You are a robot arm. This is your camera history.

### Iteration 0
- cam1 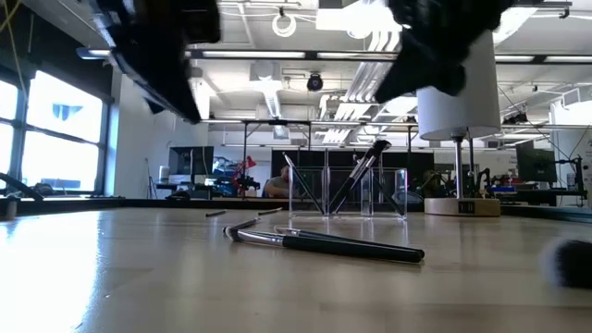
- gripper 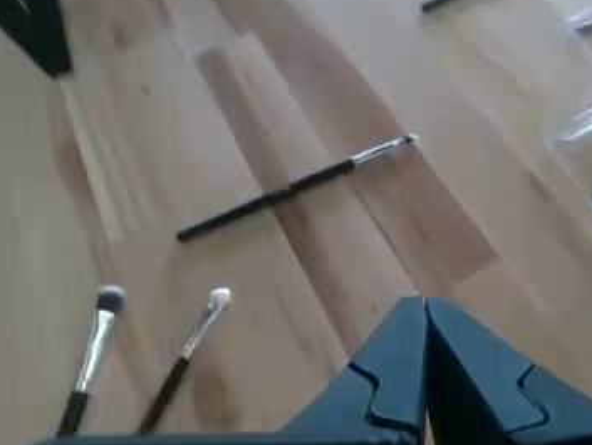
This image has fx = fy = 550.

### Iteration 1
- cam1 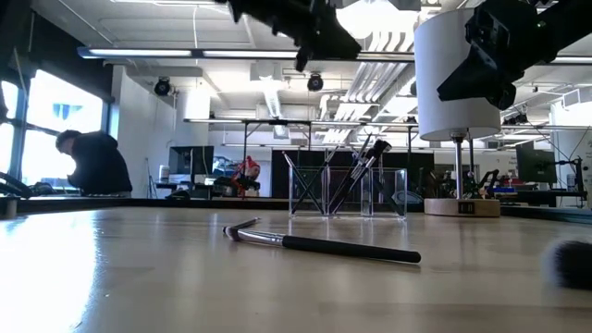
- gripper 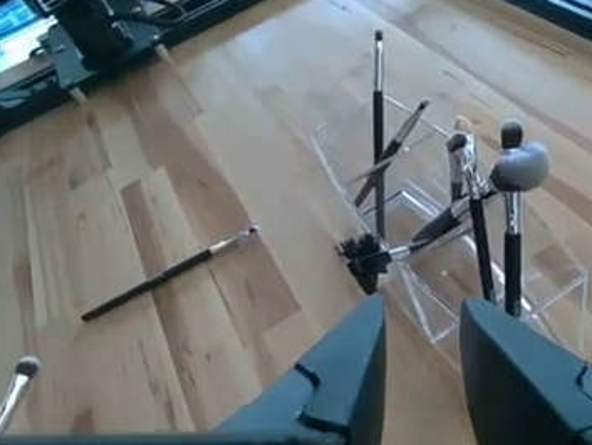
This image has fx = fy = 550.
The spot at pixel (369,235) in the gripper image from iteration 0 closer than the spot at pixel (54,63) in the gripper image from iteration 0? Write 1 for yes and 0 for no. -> 0
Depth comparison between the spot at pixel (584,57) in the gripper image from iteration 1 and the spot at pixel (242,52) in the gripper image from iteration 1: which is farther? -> the spot at pixel (242,52) in the gripper image from iteration 1
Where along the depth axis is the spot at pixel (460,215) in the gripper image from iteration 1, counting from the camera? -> 10.7 inches
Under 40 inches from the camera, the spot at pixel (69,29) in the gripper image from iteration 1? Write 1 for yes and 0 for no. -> 1
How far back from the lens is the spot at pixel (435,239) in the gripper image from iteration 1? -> 11.2 inches
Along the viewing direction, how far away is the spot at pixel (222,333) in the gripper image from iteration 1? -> 14.6 inches
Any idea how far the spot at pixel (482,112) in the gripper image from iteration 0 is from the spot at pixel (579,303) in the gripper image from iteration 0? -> 4.9 inches
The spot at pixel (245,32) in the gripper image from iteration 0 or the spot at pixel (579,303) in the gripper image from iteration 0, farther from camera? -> the spot at pixel (245,32) in the gripper image from iteration 0
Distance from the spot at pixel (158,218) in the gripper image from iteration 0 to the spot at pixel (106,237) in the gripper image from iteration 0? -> 1.2 inches
